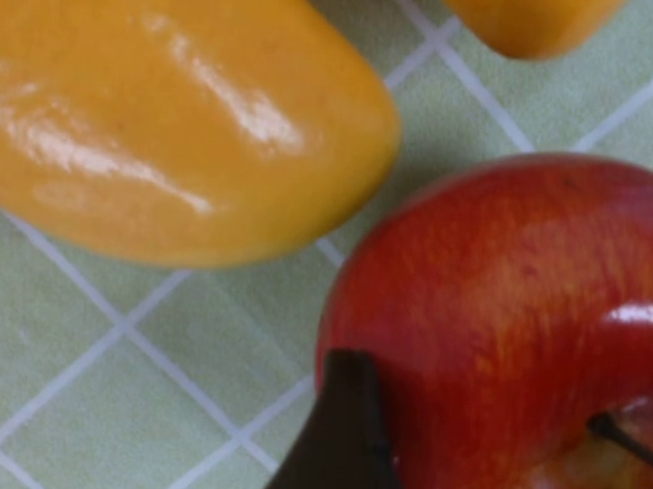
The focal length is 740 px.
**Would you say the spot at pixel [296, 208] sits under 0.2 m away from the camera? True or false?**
true

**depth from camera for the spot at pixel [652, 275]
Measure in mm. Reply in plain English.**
The distance between the lens and the spot at pixel [652, 275] is 113 mm.

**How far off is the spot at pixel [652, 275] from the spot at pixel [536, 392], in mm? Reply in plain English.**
From the spot at pixel [536, 392] to the spot at pixel [652, 275] it is 25 mm.

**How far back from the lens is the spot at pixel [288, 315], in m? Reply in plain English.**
In camera coordinates, the spot at pixel [288, 315] has a depth of 0.172 m.

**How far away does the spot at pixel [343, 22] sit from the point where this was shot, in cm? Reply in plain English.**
In this image, the depth of the spot at pixel [343, 22] is roughly 15.6 cm.

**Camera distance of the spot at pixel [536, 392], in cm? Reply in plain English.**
The depth of the spot at pixel [536, 392] is 11.1 cm.

